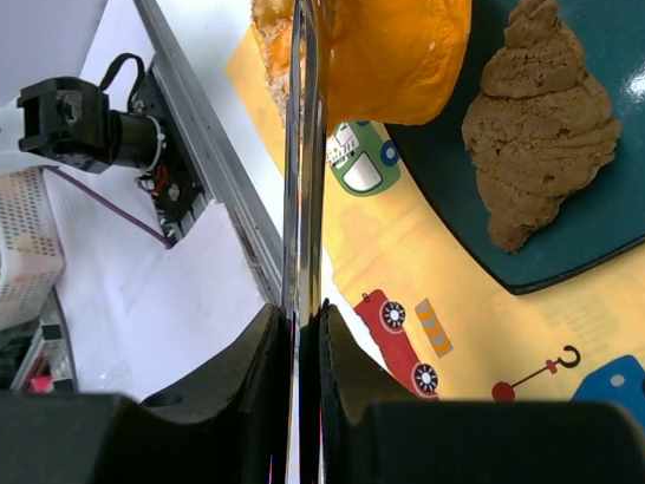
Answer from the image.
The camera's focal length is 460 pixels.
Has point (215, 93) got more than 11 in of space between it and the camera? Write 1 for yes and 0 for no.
1
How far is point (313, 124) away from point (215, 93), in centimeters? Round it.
~40 cm
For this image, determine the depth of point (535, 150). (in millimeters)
~216 mm
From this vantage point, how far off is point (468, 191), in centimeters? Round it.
~28 cm
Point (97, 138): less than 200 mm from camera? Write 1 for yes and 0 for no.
0
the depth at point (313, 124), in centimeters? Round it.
~14 cm
